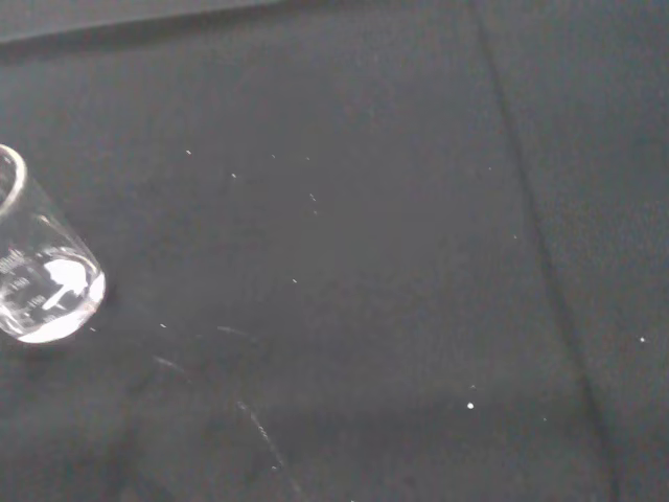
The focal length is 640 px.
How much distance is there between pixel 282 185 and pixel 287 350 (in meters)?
0.12

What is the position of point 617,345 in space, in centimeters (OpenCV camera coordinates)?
(13.8, 4.7, 31.8)

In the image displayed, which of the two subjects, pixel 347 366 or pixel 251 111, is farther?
pixel 251 111

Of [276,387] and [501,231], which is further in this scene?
[501,231]

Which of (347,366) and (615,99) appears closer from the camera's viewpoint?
(347,366)

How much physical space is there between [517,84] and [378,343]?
0.721ft

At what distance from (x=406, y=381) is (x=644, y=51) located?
0.29 metres

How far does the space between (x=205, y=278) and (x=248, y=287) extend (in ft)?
0.09

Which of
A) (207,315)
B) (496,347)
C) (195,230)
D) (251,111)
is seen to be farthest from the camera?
(251,111)

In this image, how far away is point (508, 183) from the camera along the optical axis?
39.0 cm

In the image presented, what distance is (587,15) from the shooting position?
47.5 centimetres

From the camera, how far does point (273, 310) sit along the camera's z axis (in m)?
0.36

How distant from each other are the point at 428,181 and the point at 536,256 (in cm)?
8.4

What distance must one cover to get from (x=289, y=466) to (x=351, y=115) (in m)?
0.25

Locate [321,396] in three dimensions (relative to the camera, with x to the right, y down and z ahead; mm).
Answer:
(-8, 74, 324)

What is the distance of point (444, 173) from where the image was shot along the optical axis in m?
0.40

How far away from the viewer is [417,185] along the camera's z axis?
0.40 metres

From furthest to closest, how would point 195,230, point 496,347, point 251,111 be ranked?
point 251,111
point 195,230
point 496,347

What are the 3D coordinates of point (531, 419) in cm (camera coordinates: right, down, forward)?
(9.1, 7.9, 30.2)

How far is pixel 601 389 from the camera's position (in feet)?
1.00

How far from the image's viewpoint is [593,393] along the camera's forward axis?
1.001 feet

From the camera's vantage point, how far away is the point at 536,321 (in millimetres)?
332

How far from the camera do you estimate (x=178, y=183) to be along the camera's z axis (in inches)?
16.98
